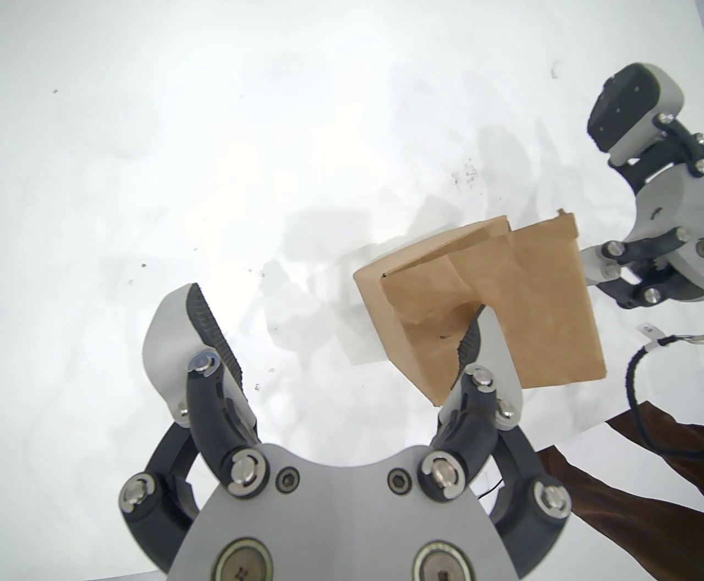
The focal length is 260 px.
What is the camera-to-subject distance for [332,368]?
0.726 ft

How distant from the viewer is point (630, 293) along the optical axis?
0.137m

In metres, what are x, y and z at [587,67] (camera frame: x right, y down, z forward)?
(0.240, -0.224, 0.227)

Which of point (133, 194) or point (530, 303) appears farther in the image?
point (133, 194)

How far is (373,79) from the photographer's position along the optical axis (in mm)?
201

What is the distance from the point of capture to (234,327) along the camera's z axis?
0.206 metres

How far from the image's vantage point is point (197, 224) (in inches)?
7.64

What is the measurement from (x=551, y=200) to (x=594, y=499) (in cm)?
96.8

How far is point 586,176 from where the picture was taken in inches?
9.39

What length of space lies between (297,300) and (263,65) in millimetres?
180

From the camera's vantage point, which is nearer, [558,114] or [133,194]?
[133,194]

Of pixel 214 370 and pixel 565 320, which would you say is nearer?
pixel 214 370

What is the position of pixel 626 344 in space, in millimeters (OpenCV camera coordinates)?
(313, 53, 267)

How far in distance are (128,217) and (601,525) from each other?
1.212 meters

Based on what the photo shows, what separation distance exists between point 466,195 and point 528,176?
0.065 metres

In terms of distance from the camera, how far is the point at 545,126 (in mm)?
227

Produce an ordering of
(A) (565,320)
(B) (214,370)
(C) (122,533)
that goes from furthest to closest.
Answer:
(C) (122,533), (A) (565,320), (B) (214,370)

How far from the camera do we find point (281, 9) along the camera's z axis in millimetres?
185

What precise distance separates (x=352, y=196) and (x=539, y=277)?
141mm

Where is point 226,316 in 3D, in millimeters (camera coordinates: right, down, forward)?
(-90, 16, 204)

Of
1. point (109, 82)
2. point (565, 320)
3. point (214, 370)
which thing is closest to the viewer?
point (214, 370)

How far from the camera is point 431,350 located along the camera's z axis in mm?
133

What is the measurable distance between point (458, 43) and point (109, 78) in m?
0.276
